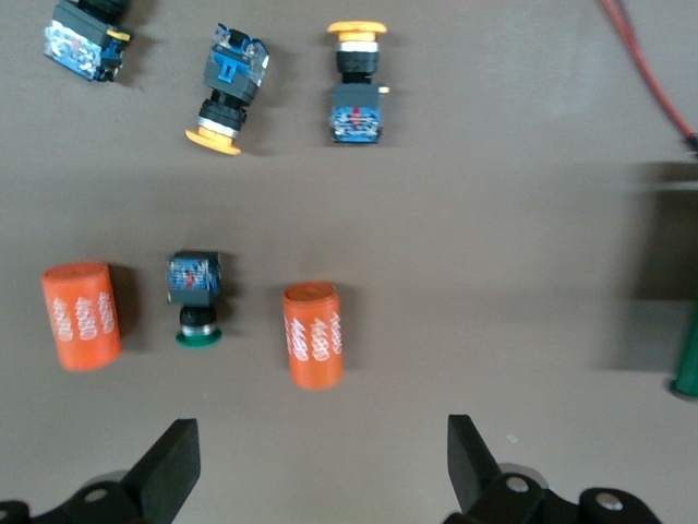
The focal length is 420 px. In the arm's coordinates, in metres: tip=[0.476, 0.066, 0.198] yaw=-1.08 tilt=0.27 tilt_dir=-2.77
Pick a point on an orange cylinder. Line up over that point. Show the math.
Orange cylinder: at (79, 295)
Where the gripper would land: (347, 254)
Gap right in the picture ~ -0.211 m
Gap up in the picture ~ -0.017 m
Picture right, in the arm's axes = (cos(yaw), sin(yaw)) = (cos(-1.08), sin(-1.08)) = (0.471, -0.882)
Picture up, in the arm's axes = (-sin(yaw), cos(yaw)) = (0.882, 0.471)
Move = gap right * picture right + gap up * picture up = -0.211 * (0.471, -0.882) + (-0.017) * (0.882, 0.471) = (-0.114, 0.178) m
New position = tip + move = (0.476, 0.066) + (-0.114, 0.178) = (0.362, 0.244) m
Distance to move = sqrt((-0.114)**2 + 0.178**2) = 0.211 m
Lined up to begin with (within 0.02 m)? 0.211 >= 0.02, so no
